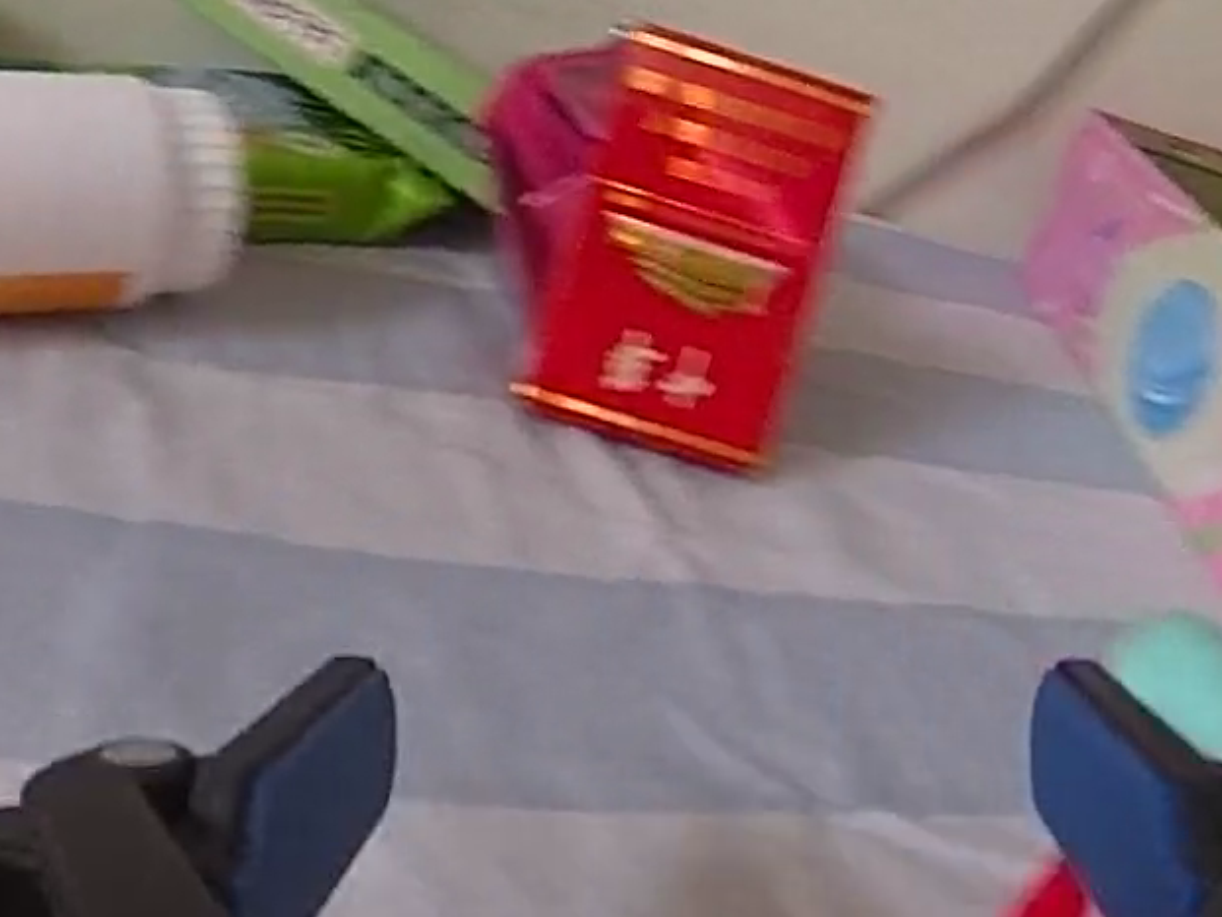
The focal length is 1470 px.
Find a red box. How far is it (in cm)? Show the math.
Pixel: (672, 264)
Edges: (604, 432), (721, 48)
Size in pixels = √((721 - 604)² + (432 - 48)²) = 401 px
Real size ≈ 8.7 cm
Depth = focal length · real size / size in pixels = 1470 · 8.7 / 401 = 31.9 cm
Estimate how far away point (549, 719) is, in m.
0.239
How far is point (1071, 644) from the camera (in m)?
0.313
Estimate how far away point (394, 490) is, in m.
0.282
